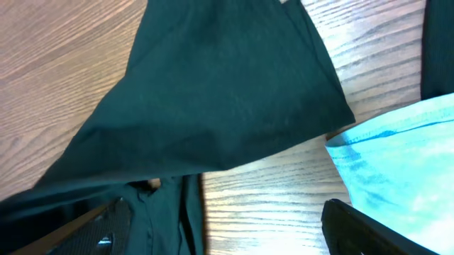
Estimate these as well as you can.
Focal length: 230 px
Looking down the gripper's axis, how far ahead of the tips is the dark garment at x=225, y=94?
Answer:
144 millimeters more.
